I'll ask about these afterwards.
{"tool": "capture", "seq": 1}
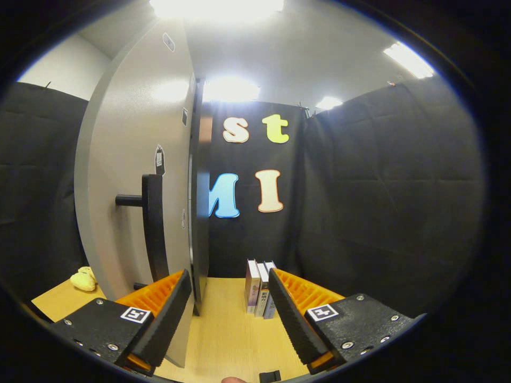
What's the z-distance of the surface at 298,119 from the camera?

1203mm

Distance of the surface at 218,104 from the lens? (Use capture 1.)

1100mm

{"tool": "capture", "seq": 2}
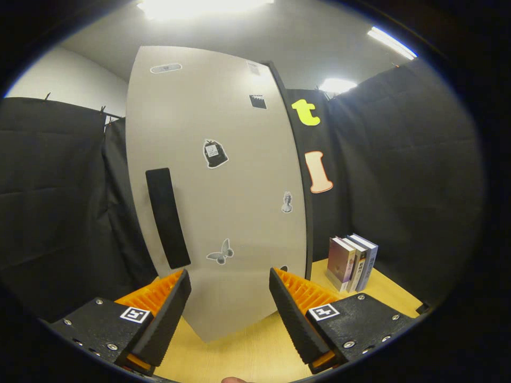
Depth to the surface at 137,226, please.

861mm

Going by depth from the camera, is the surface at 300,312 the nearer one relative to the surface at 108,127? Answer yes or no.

yes

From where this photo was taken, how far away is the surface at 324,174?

1077mm

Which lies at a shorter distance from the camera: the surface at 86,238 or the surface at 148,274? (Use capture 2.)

the surface at 86,238

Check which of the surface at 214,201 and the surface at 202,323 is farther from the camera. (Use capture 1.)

the surface at 214,201

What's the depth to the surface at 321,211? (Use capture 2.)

1058mm

